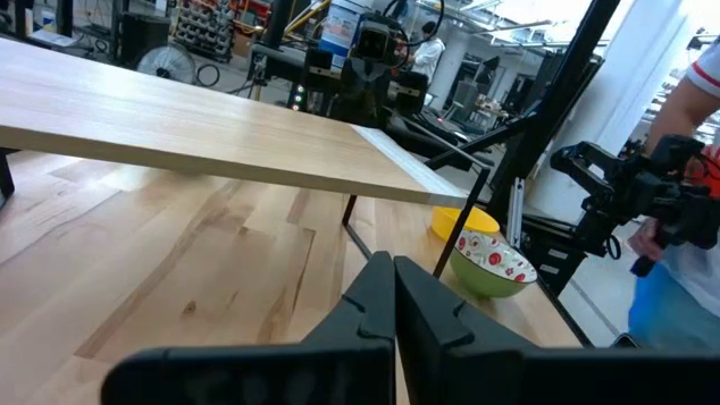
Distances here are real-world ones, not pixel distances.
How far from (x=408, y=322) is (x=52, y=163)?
50.1 centimetres

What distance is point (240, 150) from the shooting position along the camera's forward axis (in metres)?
0.261

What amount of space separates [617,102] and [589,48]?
3711 mm

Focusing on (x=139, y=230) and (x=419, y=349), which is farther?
(x=139, y=230)

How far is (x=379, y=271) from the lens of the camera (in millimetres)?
90

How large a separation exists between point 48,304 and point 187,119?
170mm

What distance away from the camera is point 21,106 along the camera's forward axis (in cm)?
21.3

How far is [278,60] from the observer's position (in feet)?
3.467

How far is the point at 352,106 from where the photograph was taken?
0.683m

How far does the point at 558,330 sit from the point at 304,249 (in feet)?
1.076

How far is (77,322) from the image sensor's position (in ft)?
0.865

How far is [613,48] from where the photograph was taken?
3407 mm

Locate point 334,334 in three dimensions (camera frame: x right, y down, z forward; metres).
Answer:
(-0.004, 0.022, 0.061)

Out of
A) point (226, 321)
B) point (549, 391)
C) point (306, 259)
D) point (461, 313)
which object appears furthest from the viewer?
point (306, 259)

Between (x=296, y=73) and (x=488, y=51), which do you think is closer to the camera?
(x=296, y=73)

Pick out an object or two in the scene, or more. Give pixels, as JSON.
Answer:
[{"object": "speckled bowl", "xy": [490, 262]}, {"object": "person", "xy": [695, 101]}, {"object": "yellow bowl", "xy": [472, 219]}]

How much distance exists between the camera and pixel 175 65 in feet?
10.079

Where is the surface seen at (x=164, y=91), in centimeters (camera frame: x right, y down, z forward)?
(-17.6, -10.0, 33.0)
